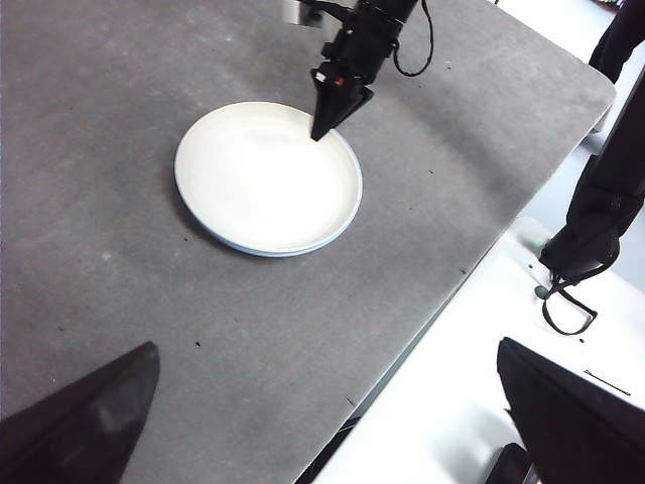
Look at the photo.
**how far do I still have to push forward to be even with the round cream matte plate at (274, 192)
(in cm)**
43.1 centimeters

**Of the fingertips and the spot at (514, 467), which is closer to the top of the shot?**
The fingertips

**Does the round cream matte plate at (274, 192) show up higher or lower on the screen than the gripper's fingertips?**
Higher

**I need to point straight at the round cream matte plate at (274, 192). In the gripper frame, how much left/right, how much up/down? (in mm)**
Left 68 millimeters / down 65 millimeters

